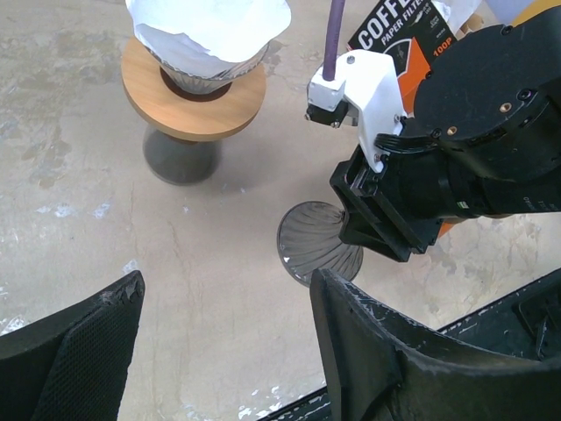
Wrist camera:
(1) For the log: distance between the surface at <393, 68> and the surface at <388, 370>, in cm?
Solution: around 21.4 cm
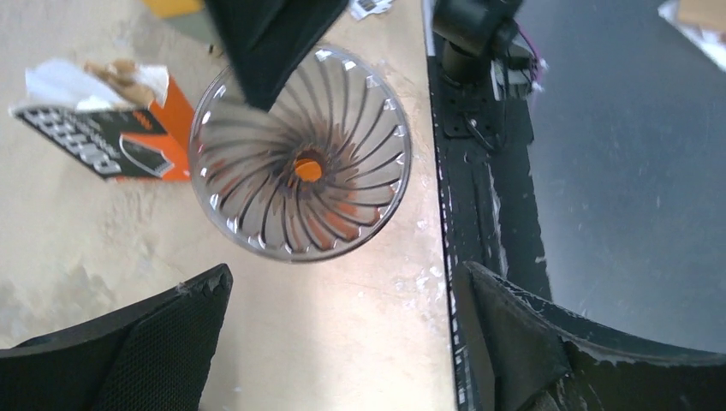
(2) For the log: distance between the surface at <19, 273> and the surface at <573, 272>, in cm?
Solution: around 65.0 cm
